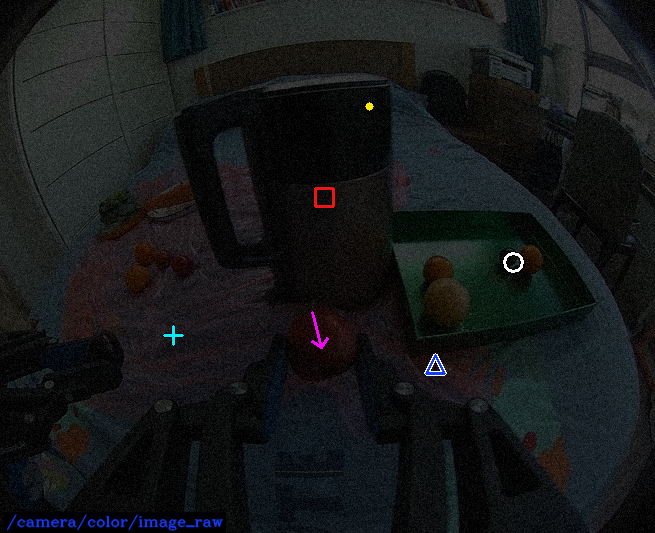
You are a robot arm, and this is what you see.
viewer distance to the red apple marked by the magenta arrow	10.2 centimeters.
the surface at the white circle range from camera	27.7 centimeters.
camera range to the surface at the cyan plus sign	26.7 centimeters.
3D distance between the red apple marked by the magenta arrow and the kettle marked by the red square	12.6 centimeters.
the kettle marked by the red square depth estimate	19.0 centimeters.
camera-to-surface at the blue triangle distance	20.6 centimeters.
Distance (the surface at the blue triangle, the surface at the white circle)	20.5 centimeters.
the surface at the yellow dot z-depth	14.8 centimeters.
